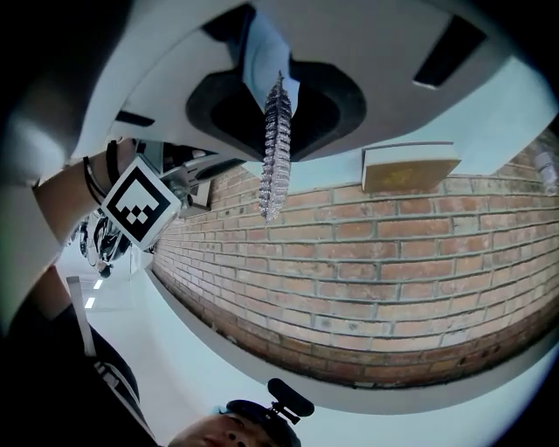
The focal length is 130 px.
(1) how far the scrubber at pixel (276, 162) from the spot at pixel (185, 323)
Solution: Somewhere around 95.2 cm.
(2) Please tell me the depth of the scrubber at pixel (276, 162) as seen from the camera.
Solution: 7.8 cm or so.
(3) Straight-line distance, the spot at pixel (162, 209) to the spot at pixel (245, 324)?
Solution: Best guess: 62.2 cm.
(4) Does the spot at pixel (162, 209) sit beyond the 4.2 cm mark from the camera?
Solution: Yep
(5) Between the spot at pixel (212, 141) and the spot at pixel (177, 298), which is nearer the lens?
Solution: The spot at pixel (212, 141) is nearer the lens.
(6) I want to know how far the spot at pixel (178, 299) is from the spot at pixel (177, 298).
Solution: Around 2.4 cm.
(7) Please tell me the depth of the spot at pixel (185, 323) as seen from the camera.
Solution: The spot at pixel (185, 323) sits about 55.9 cm away.
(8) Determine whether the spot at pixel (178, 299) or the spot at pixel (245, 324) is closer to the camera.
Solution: That's the spot at pixel (245, 324).
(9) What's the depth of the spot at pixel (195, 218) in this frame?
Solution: It's roughly 86.1 cm from the lens.
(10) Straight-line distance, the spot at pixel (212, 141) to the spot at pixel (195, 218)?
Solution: 100.0 cm or so.
